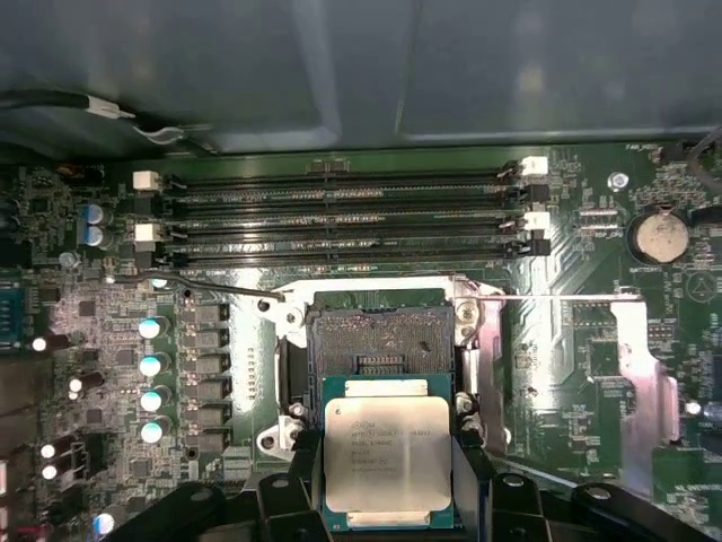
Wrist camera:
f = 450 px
range to the cpu cover seen at 490,367: 17.2 centimetres
the coin battery seen at 659,236 depth: 17.5 centimetres
the spot at 454,66 depth value: 12.1 centimetres
